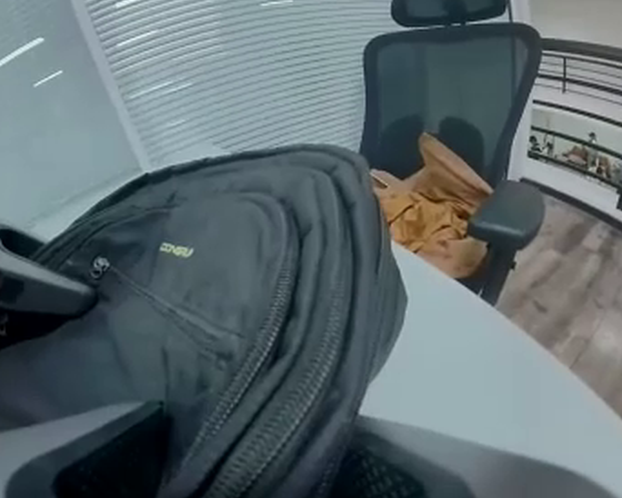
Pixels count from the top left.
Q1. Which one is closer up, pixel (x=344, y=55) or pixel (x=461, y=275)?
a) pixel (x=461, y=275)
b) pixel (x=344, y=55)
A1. a

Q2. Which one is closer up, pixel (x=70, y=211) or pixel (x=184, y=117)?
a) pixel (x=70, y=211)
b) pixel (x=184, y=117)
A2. a

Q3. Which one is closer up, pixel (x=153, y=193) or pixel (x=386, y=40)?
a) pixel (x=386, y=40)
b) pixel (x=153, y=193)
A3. b

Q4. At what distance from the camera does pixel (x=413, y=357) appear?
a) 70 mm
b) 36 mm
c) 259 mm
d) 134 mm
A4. d

